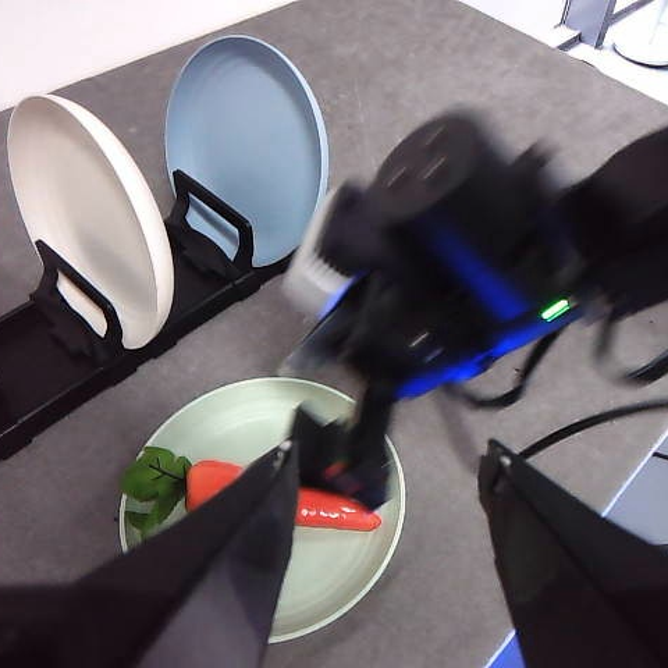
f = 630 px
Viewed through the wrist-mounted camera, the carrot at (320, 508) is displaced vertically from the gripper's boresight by 8.1 in down.
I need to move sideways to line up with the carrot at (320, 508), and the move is 2.0 in left.
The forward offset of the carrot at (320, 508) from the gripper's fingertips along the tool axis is 10.7 in.
